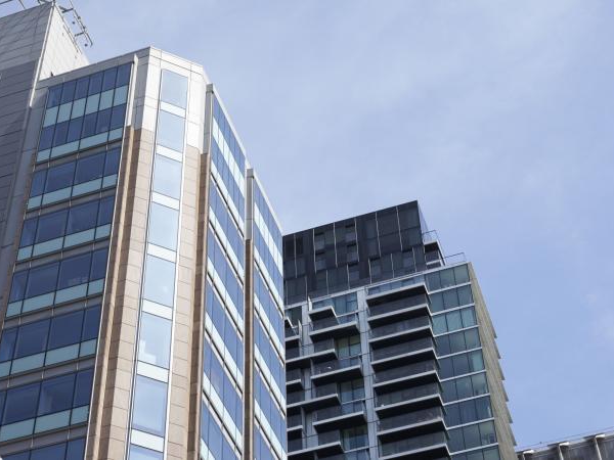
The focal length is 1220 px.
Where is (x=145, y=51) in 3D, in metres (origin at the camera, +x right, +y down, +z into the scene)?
(-10.01, -11.08, 75.58)

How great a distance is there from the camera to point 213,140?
74501 mm

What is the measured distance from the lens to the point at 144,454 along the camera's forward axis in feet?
187

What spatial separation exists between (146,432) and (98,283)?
916 centimetres

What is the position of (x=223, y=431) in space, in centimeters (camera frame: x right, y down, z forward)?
(-441, 1066, 6434)

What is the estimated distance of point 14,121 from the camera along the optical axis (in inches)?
2977

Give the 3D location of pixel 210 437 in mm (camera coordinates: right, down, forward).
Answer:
(-4911, 10503, 61830)

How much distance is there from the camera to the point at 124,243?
212 feet

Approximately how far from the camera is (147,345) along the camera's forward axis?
200ft

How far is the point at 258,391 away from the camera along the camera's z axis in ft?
237

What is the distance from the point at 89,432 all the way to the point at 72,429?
113 centimetres

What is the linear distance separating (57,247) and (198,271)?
7740 millimetres

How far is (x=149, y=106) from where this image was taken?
238 feet

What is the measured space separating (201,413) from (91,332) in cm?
680

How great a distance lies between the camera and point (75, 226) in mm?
67002

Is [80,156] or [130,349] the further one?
[80,156]

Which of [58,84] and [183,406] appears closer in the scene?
[183,406]

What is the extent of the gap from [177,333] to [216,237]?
9.62m

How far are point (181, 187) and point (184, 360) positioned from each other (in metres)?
11.8

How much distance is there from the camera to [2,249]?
6758 centimetres
